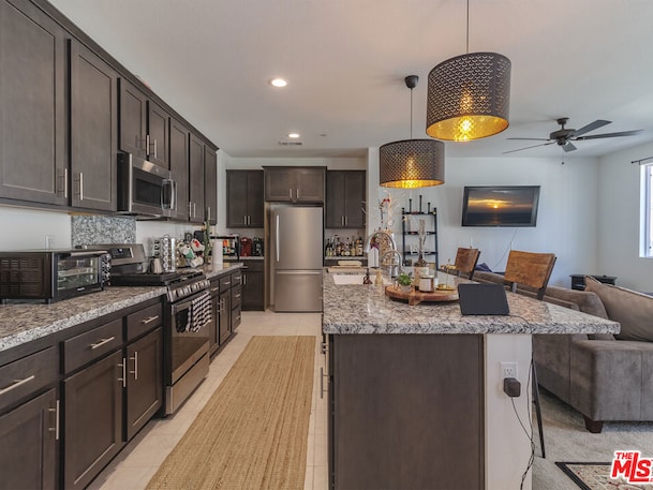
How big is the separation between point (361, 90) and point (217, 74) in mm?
1301

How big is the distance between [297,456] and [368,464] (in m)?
0.76

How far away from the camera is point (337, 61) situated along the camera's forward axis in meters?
2.68

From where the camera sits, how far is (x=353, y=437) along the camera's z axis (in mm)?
1376

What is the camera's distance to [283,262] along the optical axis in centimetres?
547

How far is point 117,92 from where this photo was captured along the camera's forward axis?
8.15 ft

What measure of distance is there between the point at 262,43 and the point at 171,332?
211 cm

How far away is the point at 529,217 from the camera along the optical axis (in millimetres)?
5766

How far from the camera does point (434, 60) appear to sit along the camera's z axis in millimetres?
2668

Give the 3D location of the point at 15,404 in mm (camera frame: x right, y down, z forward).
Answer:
(-1092, 561, 1189)

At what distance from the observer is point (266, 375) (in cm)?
309

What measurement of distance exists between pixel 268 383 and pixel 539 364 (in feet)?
7.12

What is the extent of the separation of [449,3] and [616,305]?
2287 mm

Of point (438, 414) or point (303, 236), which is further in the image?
point (303, 236)

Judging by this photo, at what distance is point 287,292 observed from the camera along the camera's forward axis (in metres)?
5.49

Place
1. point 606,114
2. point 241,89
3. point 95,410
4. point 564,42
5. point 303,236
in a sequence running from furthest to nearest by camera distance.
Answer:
point 303,236
point 606,114
point 241,89
point 564,42
point 95,410

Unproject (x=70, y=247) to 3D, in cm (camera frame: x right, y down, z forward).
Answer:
(-184, 2, 244)

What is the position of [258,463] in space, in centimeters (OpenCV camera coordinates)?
(-38, 122, 191)

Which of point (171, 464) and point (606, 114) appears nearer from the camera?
point (171, 464)

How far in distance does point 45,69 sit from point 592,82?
412cm

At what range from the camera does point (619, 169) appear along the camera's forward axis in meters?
5.57

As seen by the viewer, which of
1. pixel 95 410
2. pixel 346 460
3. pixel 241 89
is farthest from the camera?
pixel 241 89

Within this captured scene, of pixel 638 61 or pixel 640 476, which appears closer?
pixel 640 476
